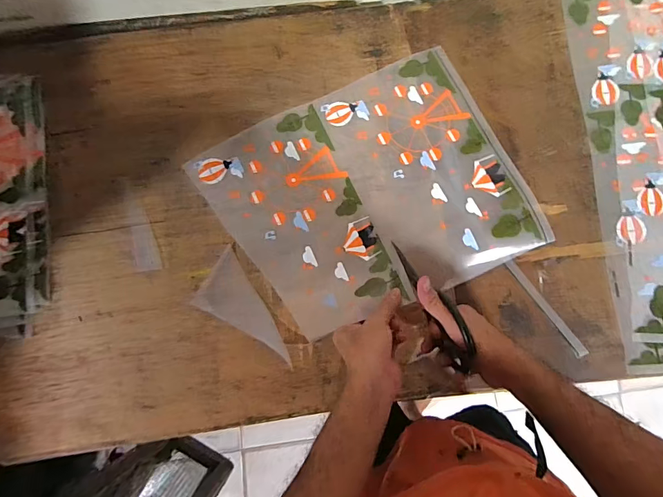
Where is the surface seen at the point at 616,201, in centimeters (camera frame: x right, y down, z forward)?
(40.9, -6.6, 52.6)

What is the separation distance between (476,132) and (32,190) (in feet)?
2.180

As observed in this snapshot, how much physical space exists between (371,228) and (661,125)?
452 mm

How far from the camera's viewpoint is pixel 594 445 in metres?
0.340

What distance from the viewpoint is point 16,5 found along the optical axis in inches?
25.11

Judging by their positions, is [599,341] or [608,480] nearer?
[608,480]

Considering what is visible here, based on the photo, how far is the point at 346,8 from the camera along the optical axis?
63.1 centimetres

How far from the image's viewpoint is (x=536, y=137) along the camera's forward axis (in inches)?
22.00

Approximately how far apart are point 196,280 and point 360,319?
0.253m

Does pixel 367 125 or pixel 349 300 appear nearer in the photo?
pixel 349 300

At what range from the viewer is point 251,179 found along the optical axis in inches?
24.07

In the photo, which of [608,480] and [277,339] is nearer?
[608,480]

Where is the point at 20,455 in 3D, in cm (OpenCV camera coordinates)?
(-41.0, 27.3, 61.6)

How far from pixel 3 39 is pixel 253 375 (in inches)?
26.09

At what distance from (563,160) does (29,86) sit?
824mm

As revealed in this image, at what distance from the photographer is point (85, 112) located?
0.641m

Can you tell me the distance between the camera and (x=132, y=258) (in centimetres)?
61.9

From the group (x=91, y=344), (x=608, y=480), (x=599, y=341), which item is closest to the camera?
(x=608, y=480)

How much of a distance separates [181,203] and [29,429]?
0.356 metres

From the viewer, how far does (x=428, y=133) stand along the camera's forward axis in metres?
0.588

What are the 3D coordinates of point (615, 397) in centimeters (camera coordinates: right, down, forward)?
(92.8, 48.3, 125.2)

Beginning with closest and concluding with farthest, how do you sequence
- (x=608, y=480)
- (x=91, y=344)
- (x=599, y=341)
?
(x=608, y=480), (x=599, y=341), (x=91, y=344)

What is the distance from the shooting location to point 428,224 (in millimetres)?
562
